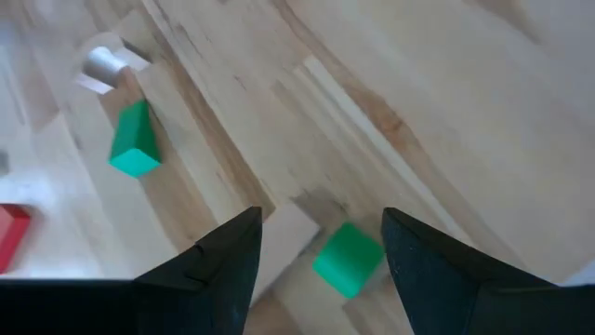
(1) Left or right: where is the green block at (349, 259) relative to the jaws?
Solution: right
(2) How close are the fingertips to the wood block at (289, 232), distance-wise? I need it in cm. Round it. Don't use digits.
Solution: nine centimetres
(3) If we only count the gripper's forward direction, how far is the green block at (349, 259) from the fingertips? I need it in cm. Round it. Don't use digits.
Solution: five centimetres
